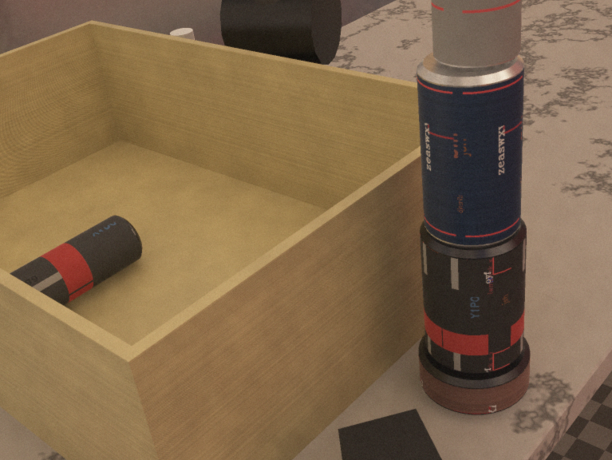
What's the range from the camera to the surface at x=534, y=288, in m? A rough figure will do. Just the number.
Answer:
0.73
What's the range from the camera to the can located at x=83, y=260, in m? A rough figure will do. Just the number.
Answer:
0.78
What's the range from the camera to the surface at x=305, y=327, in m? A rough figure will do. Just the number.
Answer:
0.56
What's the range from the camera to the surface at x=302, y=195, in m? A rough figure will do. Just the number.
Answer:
0.91
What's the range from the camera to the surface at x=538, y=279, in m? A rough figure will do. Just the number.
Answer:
0.74
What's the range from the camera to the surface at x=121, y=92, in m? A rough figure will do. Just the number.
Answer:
1.06
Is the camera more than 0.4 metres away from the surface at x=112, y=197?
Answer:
Yes
